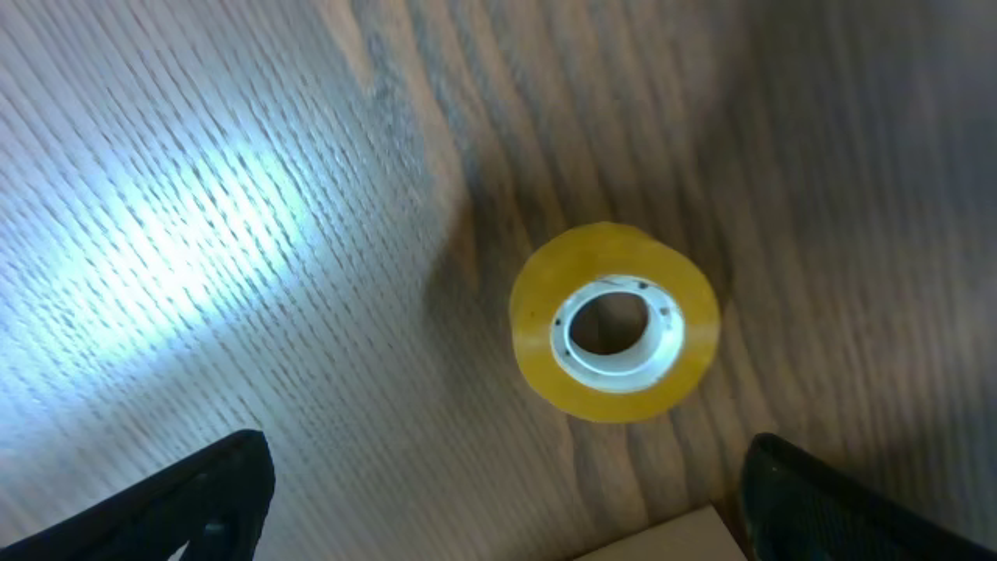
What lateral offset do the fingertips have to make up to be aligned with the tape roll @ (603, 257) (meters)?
right by 0.027 meters
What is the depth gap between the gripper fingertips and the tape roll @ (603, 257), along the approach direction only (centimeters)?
about 5.0 centimeters
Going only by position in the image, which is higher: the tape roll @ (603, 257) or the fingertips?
the tape roll @ (603, 257)
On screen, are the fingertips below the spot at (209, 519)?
no
